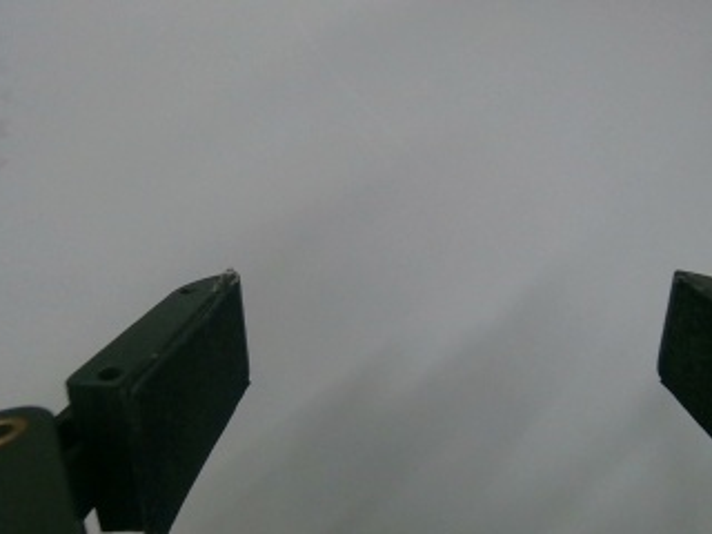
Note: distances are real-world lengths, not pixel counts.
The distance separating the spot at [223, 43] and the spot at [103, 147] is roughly seventy-four millimetres.
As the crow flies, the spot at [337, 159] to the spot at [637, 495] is one hundred forty millimetres.
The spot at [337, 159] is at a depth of one hundred eighty millimetres.
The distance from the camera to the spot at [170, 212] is one hundred seventy-eight millimetres.
